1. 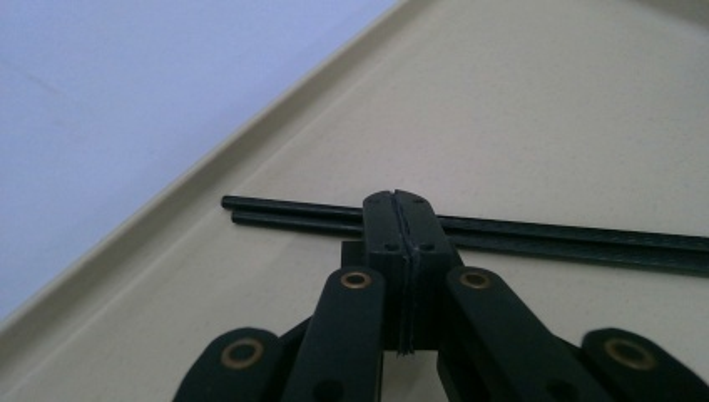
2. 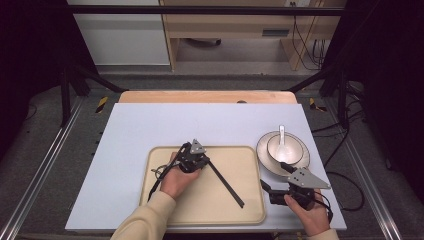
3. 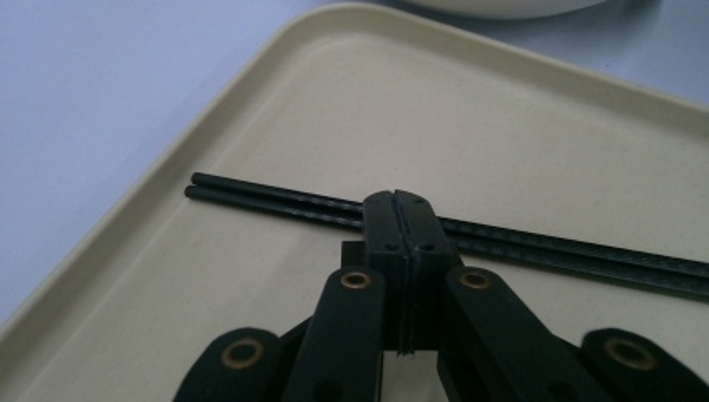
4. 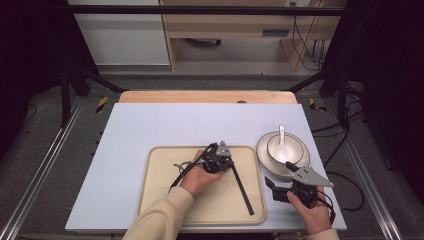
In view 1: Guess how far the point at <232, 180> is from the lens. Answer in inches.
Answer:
about 5 in
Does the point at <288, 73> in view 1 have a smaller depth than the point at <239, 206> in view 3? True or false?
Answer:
false
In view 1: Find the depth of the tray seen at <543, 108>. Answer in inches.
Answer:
about 5 in
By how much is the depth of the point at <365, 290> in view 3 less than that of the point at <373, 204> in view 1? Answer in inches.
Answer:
1 in
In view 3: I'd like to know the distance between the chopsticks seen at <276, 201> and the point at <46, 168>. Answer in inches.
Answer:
about 3 in
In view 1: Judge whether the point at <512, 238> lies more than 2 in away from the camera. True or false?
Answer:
true
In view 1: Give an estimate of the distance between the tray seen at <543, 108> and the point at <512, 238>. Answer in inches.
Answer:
about 2 in
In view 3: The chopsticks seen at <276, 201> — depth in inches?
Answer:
about 5 in
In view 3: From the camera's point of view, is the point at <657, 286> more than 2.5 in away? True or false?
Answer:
true
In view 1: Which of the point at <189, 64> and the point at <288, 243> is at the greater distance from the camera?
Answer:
the point at <189, 64>
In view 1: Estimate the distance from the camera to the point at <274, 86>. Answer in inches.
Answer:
about 6 in
